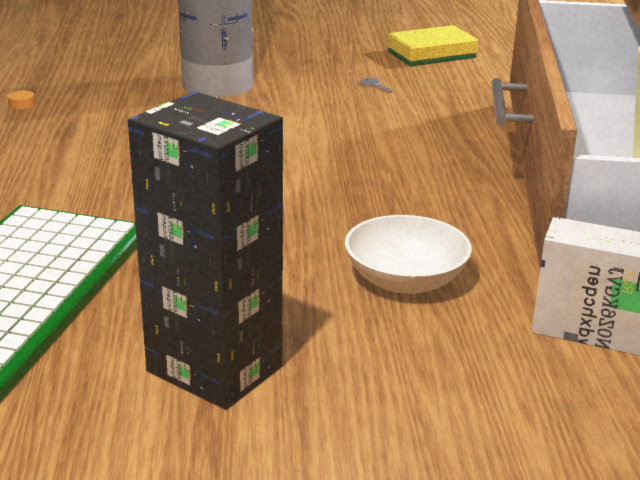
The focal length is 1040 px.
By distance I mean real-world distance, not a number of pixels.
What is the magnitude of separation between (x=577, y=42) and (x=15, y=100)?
65.8 centimetres

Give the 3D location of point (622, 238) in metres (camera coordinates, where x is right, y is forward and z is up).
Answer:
(0.228, 0.783, 0.001)

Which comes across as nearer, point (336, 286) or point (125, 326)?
point (125, 326)

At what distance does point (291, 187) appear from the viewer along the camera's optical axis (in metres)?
1.04

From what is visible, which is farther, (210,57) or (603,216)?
(210,57)

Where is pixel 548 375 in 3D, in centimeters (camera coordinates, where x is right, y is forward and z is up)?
(17.0, 77.2, -10.1)

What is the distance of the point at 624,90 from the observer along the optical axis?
1232 millimetres

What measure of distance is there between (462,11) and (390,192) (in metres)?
0.66

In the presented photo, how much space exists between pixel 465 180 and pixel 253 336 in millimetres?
412

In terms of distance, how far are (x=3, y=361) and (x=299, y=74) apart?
2.272ft

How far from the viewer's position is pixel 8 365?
74.6 centimetres

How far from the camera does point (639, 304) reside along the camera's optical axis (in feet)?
2.55

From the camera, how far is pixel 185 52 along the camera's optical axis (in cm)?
125.0

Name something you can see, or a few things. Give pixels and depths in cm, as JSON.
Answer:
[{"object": "box", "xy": [209, 243], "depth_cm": 66.9}, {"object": "cap", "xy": [21, 99], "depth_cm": 120.8}]

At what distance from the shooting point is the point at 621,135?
112.5 centimetres

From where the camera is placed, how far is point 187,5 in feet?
3.99

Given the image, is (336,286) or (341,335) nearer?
(341,335)

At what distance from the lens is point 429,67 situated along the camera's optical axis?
1369mm
